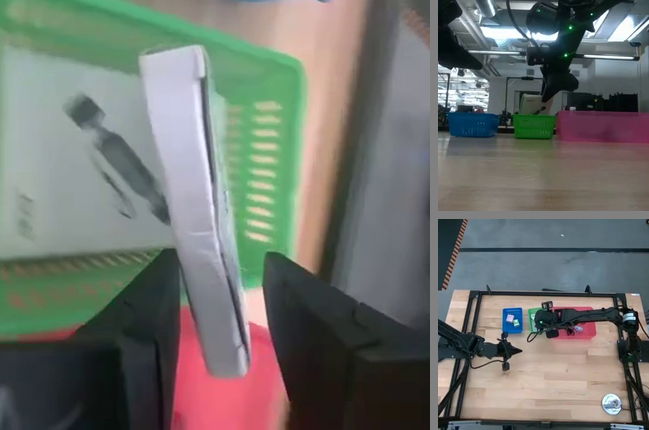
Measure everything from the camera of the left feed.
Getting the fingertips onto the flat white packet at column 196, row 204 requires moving 1 centimeter to the left, 3 centimeters up and 2 centimeters back.
